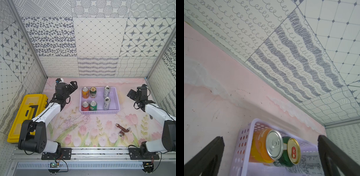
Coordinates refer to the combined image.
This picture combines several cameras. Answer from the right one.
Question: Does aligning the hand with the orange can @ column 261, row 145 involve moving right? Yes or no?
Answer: no

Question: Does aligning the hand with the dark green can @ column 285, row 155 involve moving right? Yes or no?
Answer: yes

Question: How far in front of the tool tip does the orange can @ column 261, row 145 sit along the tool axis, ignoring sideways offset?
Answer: 6.8 cm

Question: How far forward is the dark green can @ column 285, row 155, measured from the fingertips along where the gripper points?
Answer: 7.7 cm

